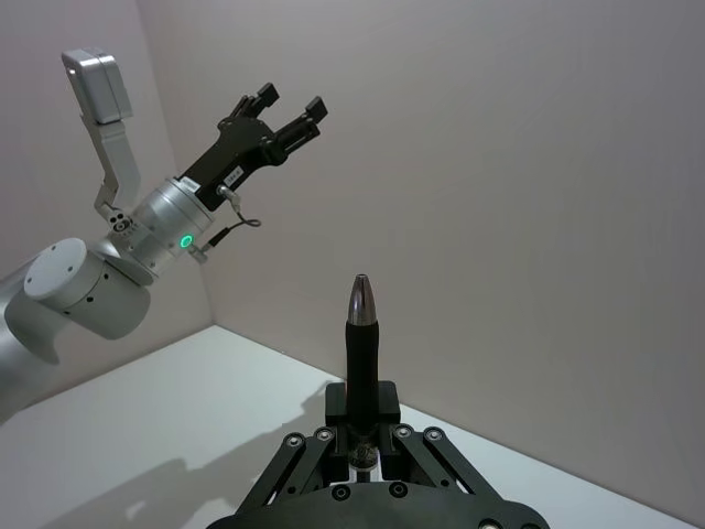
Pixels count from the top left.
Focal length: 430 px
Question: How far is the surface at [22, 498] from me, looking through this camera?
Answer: 0.564 metres.

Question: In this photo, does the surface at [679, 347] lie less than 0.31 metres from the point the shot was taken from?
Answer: No.

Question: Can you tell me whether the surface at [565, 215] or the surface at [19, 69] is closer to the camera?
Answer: The surface at [565, 215].

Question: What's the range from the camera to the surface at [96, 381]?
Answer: 0.757 metres.

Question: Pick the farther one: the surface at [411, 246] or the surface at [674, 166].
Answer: The surface at [411, 246].

